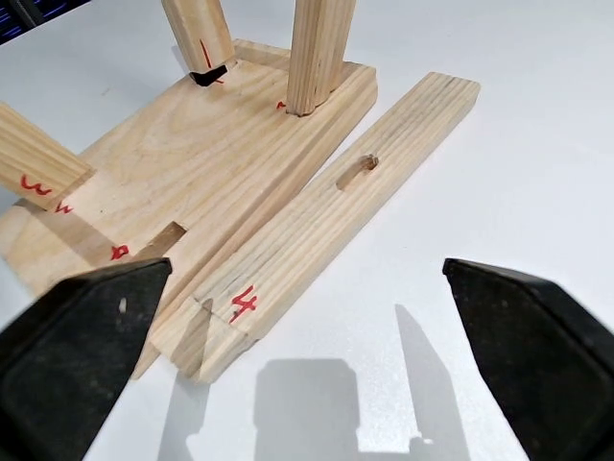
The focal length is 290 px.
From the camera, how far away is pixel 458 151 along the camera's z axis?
0.19m

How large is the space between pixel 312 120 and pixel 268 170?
0.05 m

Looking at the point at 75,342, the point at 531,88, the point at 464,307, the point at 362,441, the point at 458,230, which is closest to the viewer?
the point at 75,342

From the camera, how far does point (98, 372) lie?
0.07 metres

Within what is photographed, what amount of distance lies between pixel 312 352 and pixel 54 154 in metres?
0.19

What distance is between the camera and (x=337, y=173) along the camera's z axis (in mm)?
168

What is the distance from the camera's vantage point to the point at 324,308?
0.15 metres

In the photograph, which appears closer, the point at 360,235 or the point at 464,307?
the point at 464,307

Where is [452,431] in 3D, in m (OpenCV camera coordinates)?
(0.057, 0.073, 0.115)

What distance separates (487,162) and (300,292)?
0.14 meters

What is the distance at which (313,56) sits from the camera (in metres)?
0.17

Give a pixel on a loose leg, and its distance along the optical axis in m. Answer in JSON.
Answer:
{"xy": [356, 193], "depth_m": 0.159}

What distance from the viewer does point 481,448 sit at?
111 mm

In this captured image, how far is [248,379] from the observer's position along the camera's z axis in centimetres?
13.3

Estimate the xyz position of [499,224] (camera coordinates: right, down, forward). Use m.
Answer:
(0.104, -0.012, 0.157)

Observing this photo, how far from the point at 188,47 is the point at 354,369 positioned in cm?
23.2

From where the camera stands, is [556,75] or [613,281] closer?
[613,281]

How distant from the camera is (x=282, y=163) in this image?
0.17m
